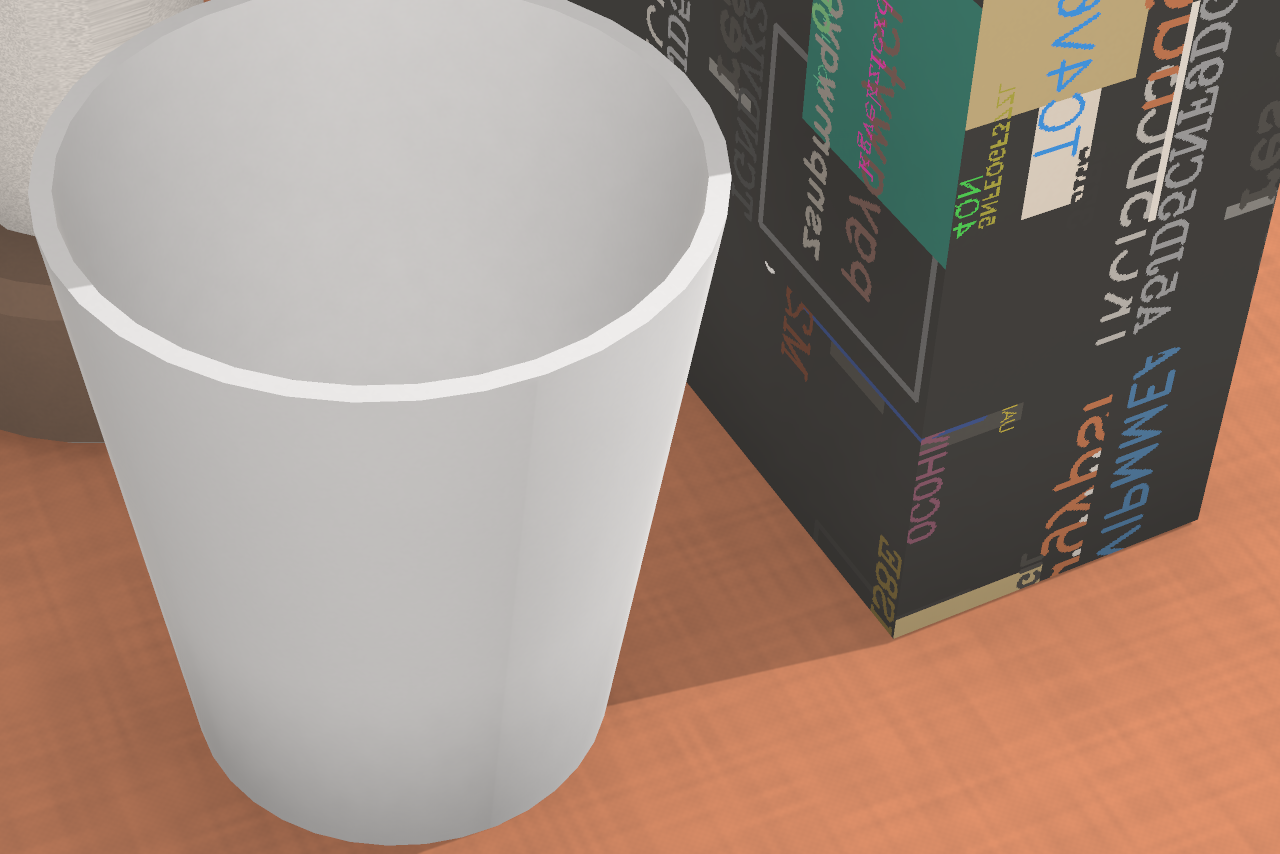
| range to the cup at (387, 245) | 415 mm |
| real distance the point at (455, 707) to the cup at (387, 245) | 77 mm |
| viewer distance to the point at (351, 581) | 354 mm |
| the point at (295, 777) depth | 396 mm |
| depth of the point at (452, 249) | 415 mm |
